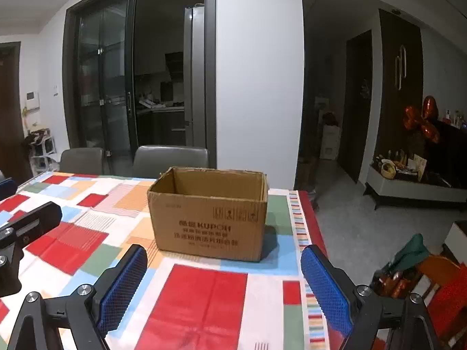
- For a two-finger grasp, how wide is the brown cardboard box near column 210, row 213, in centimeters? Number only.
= 23.1
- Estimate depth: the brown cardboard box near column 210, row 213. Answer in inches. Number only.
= 15.3
